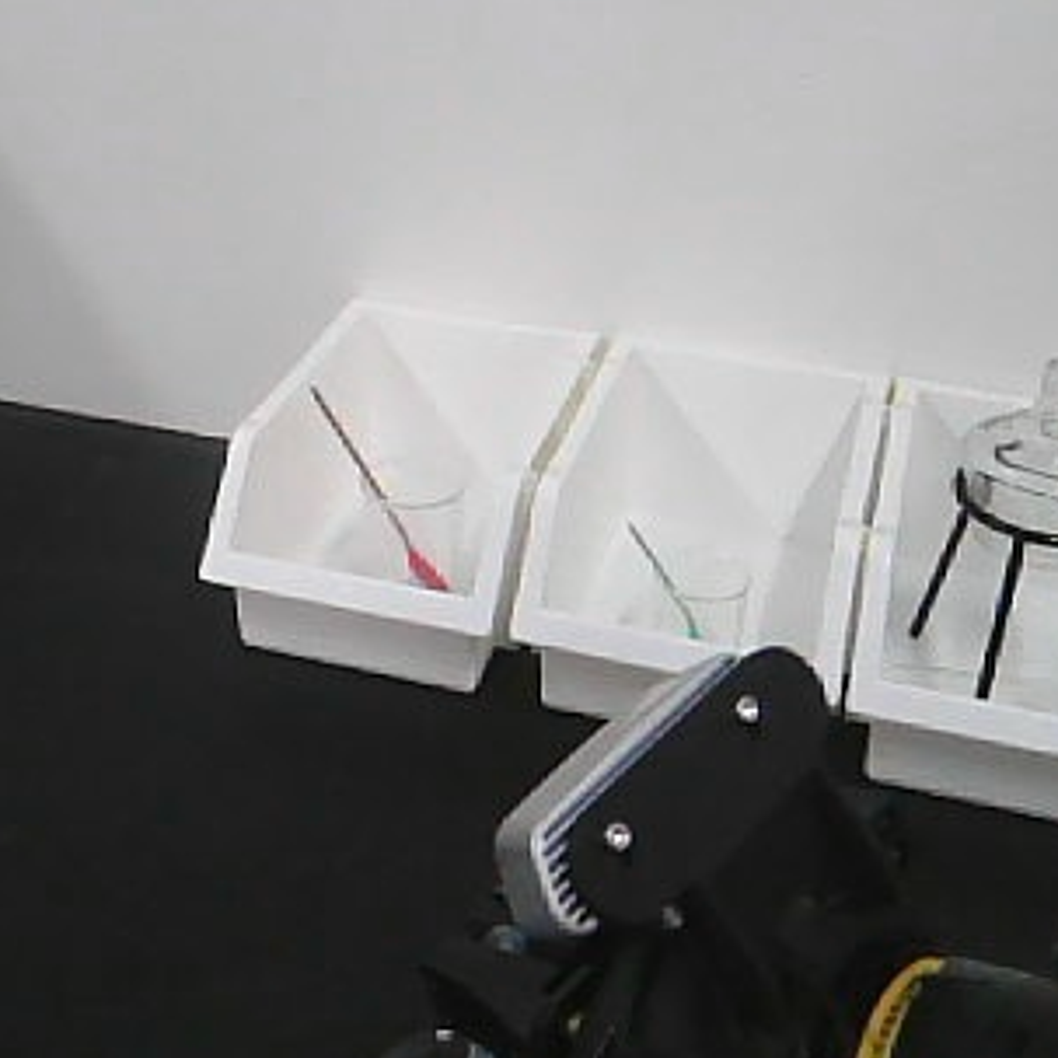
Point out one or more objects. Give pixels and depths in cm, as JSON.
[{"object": "clear round-bottom glass flask", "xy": [1052, 459], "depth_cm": 81.9}]
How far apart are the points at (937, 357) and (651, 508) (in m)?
0.186
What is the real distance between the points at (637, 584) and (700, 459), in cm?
8.8
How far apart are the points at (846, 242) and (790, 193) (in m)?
0.040
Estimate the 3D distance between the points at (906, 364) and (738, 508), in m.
0.128
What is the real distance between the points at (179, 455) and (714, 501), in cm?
33.8
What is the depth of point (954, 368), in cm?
94.1
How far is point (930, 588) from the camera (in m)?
0.959
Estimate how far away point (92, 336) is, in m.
1.123
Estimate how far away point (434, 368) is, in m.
1.034
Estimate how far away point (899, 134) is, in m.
0.902
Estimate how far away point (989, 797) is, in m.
0.794
